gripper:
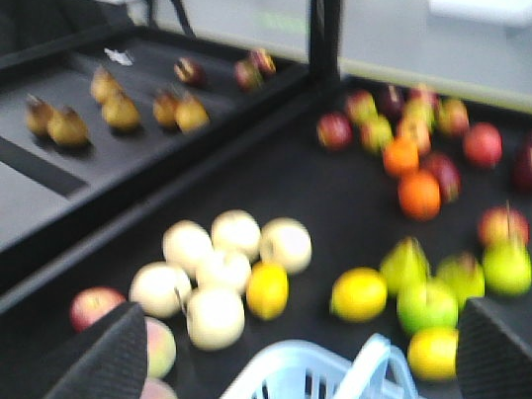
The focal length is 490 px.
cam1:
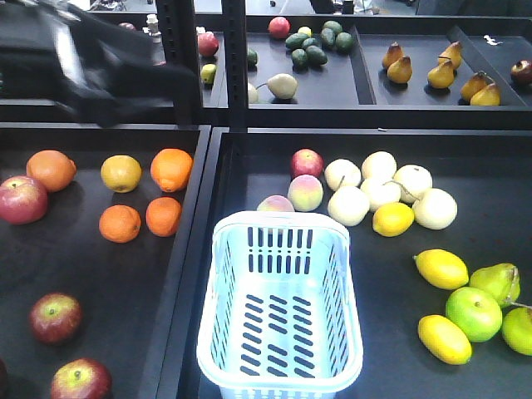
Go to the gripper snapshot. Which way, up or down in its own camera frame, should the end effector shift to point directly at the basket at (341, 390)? Down
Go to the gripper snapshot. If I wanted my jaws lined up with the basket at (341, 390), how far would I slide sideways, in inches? Right by 1.2 inches
